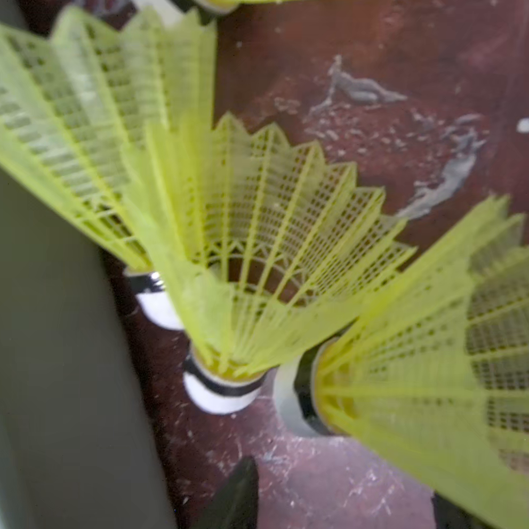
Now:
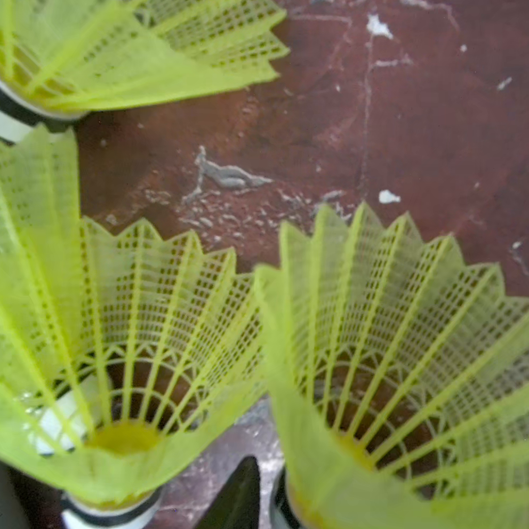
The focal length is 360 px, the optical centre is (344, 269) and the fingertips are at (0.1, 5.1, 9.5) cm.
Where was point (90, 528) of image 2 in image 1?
[205, 392]
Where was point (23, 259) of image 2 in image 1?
[169, 145]
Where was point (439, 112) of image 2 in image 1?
out of view
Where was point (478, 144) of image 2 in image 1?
out of view
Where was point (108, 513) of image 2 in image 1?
[222, 382]
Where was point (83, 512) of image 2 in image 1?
[203, 374]
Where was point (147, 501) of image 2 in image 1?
[252, 384]
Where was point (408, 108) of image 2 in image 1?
out of view
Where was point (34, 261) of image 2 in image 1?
[179, 148]
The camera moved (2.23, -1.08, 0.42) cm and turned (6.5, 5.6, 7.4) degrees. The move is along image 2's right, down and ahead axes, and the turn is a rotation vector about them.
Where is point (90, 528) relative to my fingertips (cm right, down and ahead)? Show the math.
In image 1: (205, 392)
Lens distortion: small
With the camera's turn undone = (205, 392) rotated by (-6.5, -5.6, -7.4) degrees = (176, 468)
Shift in x = 176 - 90 = 86 px
Pixels from centre = 176 - 344 = -168 px
Depth = (focal length · move right - pixels from centre · move ahead) / shift = (360 · 2.23 - (-168) · 0.42) / 86 = (802.8 - (-70.56)) / 86 = 873.36 / 86 = 10.2 cm
Right of the camera ≈ -7.2 cm
Down from the camera ≈ 6.9 cm
Offset = (right, down, depth) - fingertips = (-7.2, 6.9, 10.2) - (0.1, 5.1, 9.5) = (-7.3, 1.8, 0.7) cm
Would the fingertips close on that exact spot? no
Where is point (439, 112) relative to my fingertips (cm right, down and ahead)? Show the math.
In image 1: out of view, so can't triangulate
Estimated depth ≈ 9.2 cm
Right of the camera ≈ 2.4 cm
Down from the camera ≈ -3.7 cm
Offset = (right, down, depth) - fingertips = (2.4, -3.7, 9.2) - (0.1, 5.1, 9.5) = (2.3, -8.8, -0.3) cm
Would the fingertips close on that exact spot? no
